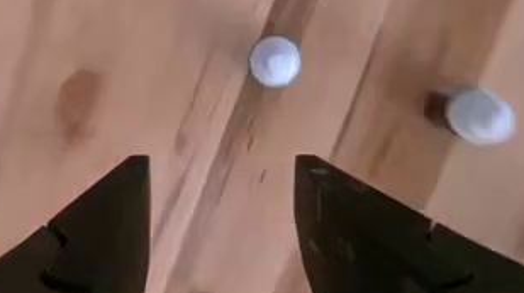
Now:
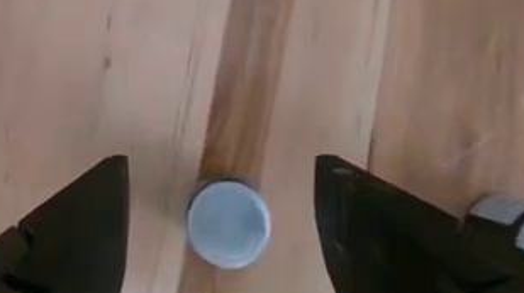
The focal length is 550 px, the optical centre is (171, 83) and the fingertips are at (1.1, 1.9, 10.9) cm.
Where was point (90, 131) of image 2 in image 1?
[192, 2]
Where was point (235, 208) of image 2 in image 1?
[280, 54]
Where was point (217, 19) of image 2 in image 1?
out of view
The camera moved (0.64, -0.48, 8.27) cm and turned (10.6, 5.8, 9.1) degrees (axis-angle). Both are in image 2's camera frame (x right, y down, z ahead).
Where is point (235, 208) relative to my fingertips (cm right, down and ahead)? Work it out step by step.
Match in image 1: (280, 54)
Lens distortion: small
Corrected for the turn = (280, 54) rotated by (-10.6, -5.8, -9.1) degrees = (226, 143)
Parallax in y = 143 − 208 = -65 px
Pixels from centre = 143 − 83 = 60 px
Depth = (focal length × move down − pixels from centre × move ahead) ÷ parallax = (550 × (-0.48) − 60 × 8.27) ÷ (-65) = (-264 − 496.2) ÷ (-65) = -760.2 ÷ (-65) = 11.7 cm
Right of the camera = (x − centre x) × depth ÷ focal length = (235 − 171) × 11.7 ÷ 550 = 1.4 cm
Down from the camera = (y − centre y) × depth ÷ focal length = (208 − 83) × 11.7 ÷ 550 = 2.7 cm
Offset = (right, down, depth) − fingertips = (1.4, 2.7, 11.7) − (1.1, 1.9, 10.9) = (0.3, 0.8, 0.8) cm
Between the fingers? maybe
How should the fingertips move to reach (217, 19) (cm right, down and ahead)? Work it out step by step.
Match in image 1: out of view, so can't triangulate
Estimated depth ≈ 15.2 cm
Right of the camera = (x − centre x) × depth ÷ focal length = (217 − 171) × 15.2 ÷ 550 = 1.3 cm
Down from the camera = (y − centre y) × depth ÷ focal length = (19 − 83) × 15.2 ÷ 550 = -1.8 cm
Offset = (right, down, depth) − fingertips = (1.3, -1.8, 15.2) − (1.1, 1.9, 10.9) = (0.2, -3.7, 4.3) cm
Between the fingers? no
